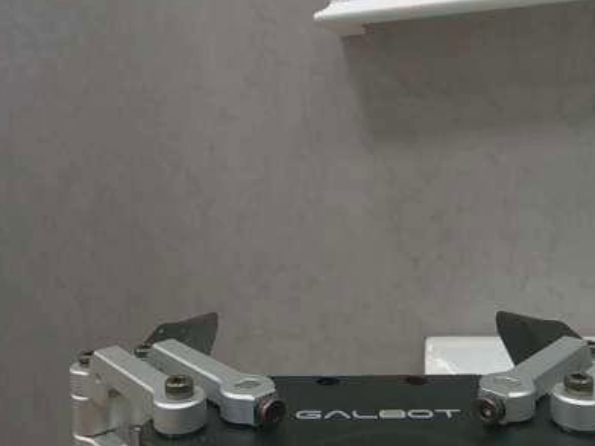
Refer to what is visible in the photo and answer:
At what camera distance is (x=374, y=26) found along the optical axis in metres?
0.662

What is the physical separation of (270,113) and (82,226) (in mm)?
307

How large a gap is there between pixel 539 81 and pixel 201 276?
0.477 meters

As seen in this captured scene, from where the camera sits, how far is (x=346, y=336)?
75.3cm

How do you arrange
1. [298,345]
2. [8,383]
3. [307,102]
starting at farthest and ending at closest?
[8,383] → [298,345] → [307,102]

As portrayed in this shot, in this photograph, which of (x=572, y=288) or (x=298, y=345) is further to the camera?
(x=298, y=345)

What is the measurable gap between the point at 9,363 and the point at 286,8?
25.23 inches

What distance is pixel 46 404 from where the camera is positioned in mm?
892

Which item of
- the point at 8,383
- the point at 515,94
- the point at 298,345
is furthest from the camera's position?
the point at 8,383

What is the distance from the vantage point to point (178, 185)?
2.526 ft

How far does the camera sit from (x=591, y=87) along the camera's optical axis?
0.613 metres

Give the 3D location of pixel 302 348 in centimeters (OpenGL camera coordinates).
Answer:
(0.8, -15.9, -77.3)

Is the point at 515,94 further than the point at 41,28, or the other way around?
the point at 41,28

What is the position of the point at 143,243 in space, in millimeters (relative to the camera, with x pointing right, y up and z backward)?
(-202, -26, -799)

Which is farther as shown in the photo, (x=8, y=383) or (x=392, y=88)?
(x=8, y=383)

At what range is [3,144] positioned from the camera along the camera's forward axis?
0.820 meters

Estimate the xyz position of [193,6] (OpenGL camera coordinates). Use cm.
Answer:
(-12.6, 26.3, -71.4)

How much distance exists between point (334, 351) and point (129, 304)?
0.285 meters

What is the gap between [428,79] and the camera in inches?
25.90

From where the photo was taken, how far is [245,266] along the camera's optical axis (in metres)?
0.770

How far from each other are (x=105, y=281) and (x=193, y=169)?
0.206 meters

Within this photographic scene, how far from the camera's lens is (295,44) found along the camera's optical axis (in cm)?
69.2

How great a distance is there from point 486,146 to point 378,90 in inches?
5.43
